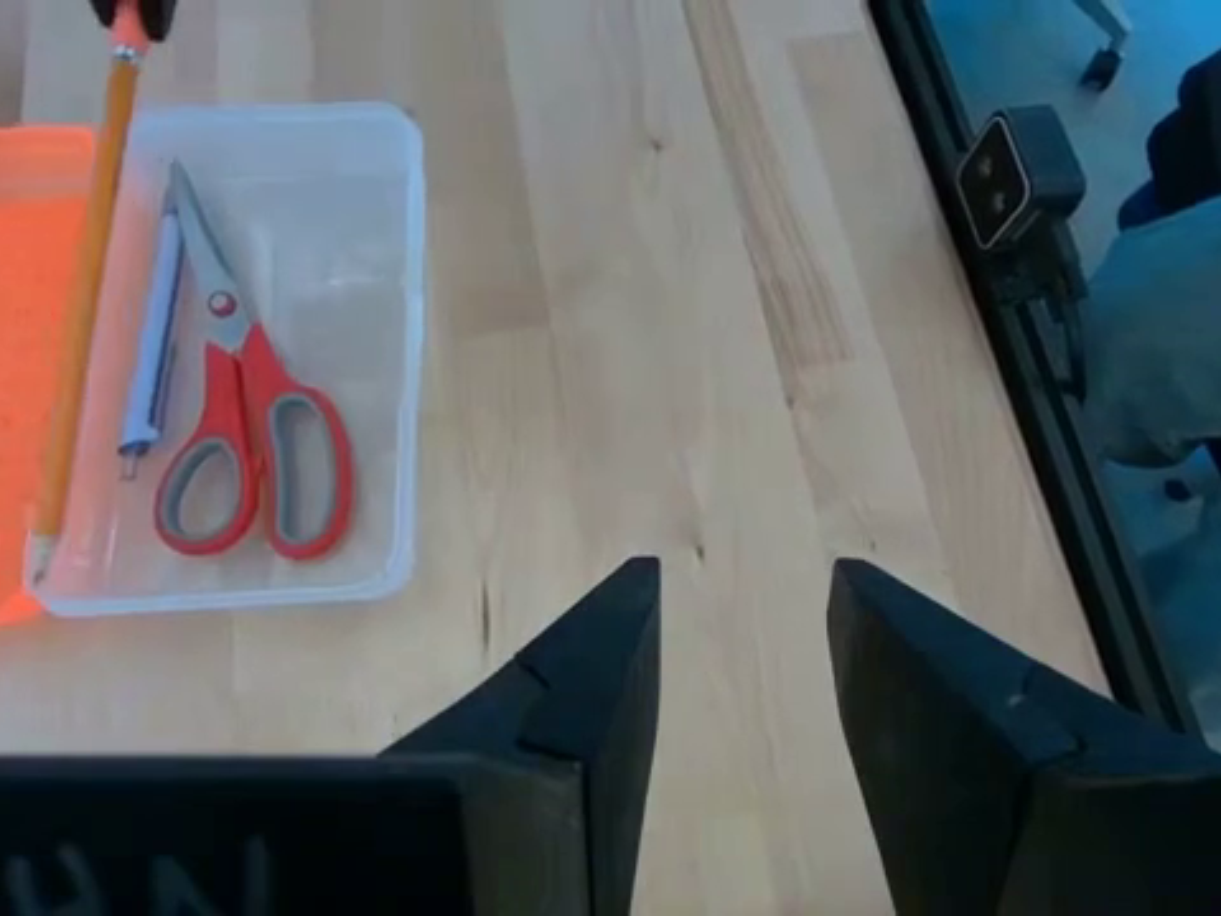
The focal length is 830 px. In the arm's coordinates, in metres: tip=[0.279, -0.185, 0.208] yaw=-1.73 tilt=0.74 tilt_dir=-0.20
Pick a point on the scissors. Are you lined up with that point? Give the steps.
Scissors: pixel (258, 395)
Spot straight below the gripper: (673, 739)
Offset right in the picture ≈ -0.173 m
Offset up in the picture ≈ 0.133 m
Picture right, in the arm's axes = (cos(yaw), sin(yaw)) = (cos(-1.73), sin(-1.73)) = (-0.159, -0.987)
Picture up, in the arm's axes = (-sin(yaw), cos(yaw)) = (0.987, -0.159)
Move = offset right × picture right + offset up × picture up = -0.173 × (-0.159, -0.987) + 0.133 × (0.987, -0.159) = (0.159, 0.150) m
New position = tip + move = (0.279, -0.185) + (0.159, 0.150) = (0.438, -0.035) m
Distance to move = √(0.159² + 0.150²) = 0.219 m
Lined up (within 0.02 m)? 0.219 ≥ 0.02, so no
